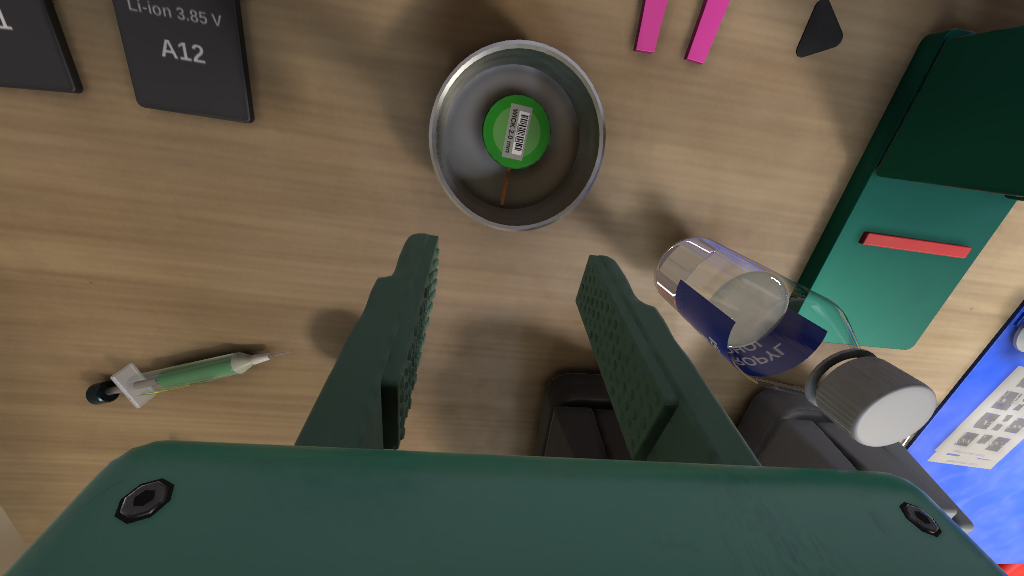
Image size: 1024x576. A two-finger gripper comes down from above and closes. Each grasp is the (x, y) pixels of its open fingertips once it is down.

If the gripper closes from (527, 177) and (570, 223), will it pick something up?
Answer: Yes

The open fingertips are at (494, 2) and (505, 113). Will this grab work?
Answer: Yes

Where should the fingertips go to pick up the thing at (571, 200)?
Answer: [[419, 152], [564, 44]]

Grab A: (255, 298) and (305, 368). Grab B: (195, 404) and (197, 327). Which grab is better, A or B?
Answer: B

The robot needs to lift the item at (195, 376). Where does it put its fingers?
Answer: [[183, 344], [222, 388]]

